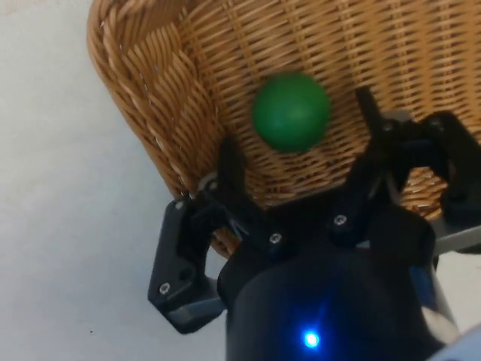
Prompt: What's the ball at (291,111)'s width? I need it in inches.
Response: 1.6

Prompt: How far into the scene is the ball at (291,111), counting from the camera? I need it in inches.
Response: 9.1

